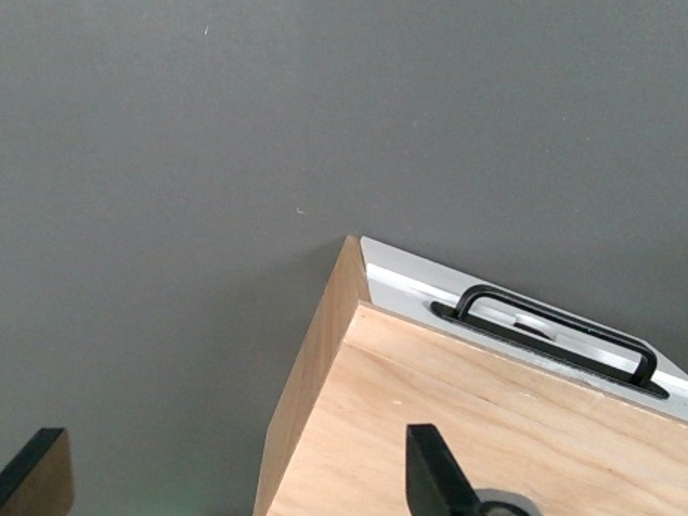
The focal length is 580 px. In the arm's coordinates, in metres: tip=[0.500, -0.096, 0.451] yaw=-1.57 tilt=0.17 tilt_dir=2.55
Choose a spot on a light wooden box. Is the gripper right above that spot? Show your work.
Light wooden box: pixel (593, 455)
Going straight down, the gripper lands at: (307, 206)
Gap right in the picture ≈ 0.218 m
Gap up in the picture ≈ -0.153 m
Picture right, in the arm's axes = (cos(yaw), sin(yaw)) = (cos(-1.57), sin(-1.57)) = (0.001, -1.000)
Picture up, in the arm's axes = (-sin(yaw), cos(yaw)) = (1.000, 0.001)
Move = gap right × picture right + gap up × picture up = 0.218 × (0.001, -1.000) + (-0.153) × (1.000, 0.001) = (-0.153, -0.218) m
New position = tip + move = (0.500, -0.096) + (-0.153, -0.218) = (0.347, -0.314) m
Distance to move = √((-0.153)² + (-0.218)²) = 0.266 m
Lined up (within 0.02 m)? 0.266 ≥ 0.02, so no
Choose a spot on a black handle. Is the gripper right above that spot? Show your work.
Black handle: pixel (647, 366)
Going straight down, the gripper lands at: (307, 206)
Gap right in the picture ≈ 0.271 m
Gap up in the picture ≈ -0.101 m
Picture right, in the arm's axes = (cos(yaw), sin(yaw)) = (cos(-1.57), sin(-1.57)) = (0.001, -1.000)
Picture up, in the arm's axes = (-sin(yaw), cos(yaw)) = (1.000, 0.001)
Move = gap right × picture right + gap up × picture up = 0.271 × (0.001, -1.000) + (-0.101) × (1.000, 0.001) = (-0.101, -0.271) m
New position = tip + move = (0.500, -0.096) + (-0.101, -0.271) = (0.399, -0.367) m
Distance to move = √((-0.101)² + (-0.271)²) = 0.289 m
Lined up (within 0.02 m)? 0.289 ≥ 0.02, so no
